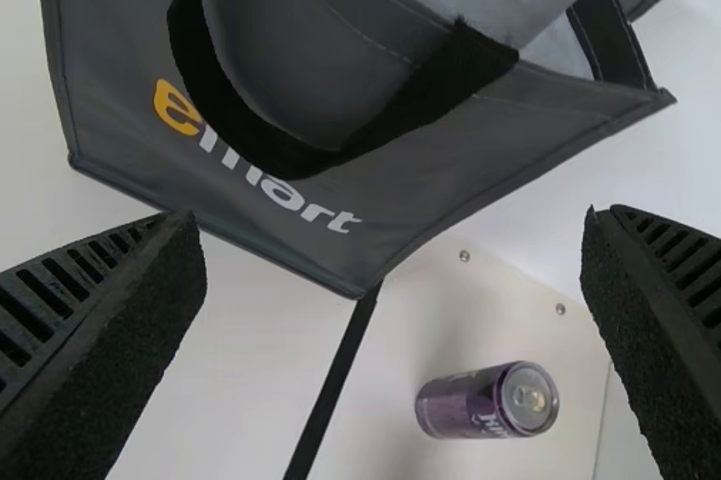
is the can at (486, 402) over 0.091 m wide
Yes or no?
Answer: No
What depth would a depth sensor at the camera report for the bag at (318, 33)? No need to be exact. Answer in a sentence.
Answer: The distance from the camera to the bag at (318, 33) is 0.23 m.
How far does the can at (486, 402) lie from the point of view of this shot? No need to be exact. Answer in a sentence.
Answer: The range from the camera to the can at (486, 402) is 0.44 m.
